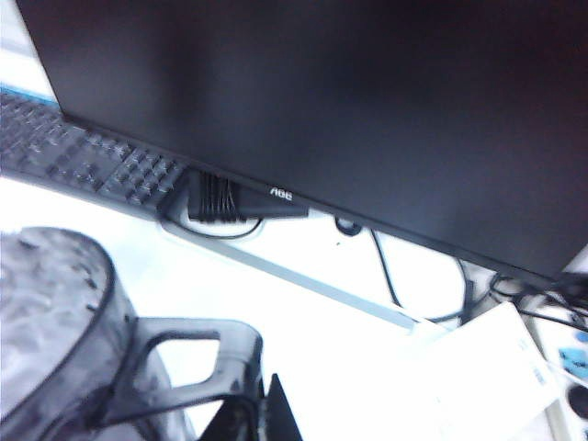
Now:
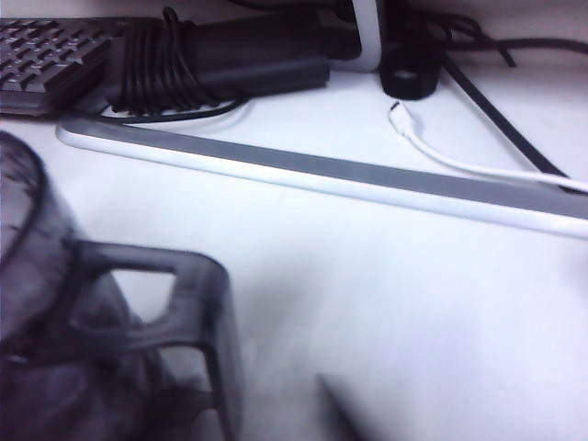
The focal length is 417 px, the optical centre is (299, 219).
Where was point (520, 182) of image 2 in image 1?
[382, 301]
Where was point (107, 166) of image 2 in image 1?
[187, 255]
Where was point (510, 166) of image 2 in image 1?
[381, 290]
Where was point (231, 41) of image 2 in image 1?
[258, 190]
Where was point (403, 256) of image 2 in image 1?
[327, 333]
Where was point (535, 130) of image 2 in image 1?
[399, 269]
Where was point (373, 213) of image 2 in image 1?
[318, 307]
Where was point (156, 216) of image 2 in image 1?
[218, 293]
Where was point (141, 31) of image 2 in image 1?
[207, 172]
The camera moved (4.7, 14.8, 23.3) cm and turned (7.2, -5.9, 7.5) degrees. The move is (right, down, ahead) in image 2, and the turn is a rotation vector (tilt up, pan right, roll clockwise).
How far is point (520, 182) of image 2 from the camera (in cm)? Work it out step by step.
Match in image 1: (382, 301)
Lens distortion: small
With the camera's turn undone = (382, 301) rotated by (-7.2, 5.9, -7.5) degrees = (445, 345)
Shift in y = 345 - 182 = 163 px
Pixels from centre = 345 - 219 = 126 px
Depth = (focal length * move down - pixels from centre * move ahead) / shift = (417 * 14.8 - 126 * 23.3) / 163 = (6171.6 - 2935.8) / 163 = 3235.8 / 163 = 19.9 cm
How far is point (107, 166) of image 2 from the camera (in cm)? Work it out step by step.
Match in image 1: (187, 255)
Lens distortion: small
With the camera's turn undone = (187, 255) rotated by (-7.2, 5.9, -7.5) degrees = (239, 319)
Shift in y = 319 - 166 = 153 px
Pixels from centre = 319 - 219 = 100 px
Depth = (focal length * move down - pixels from centre * move ahead) / shift = (417 * 14.8 - 100 * 23.3) / 153 = (6171.6 - 2330) / 153 = 3841.6 / 153 = 25.1 cm
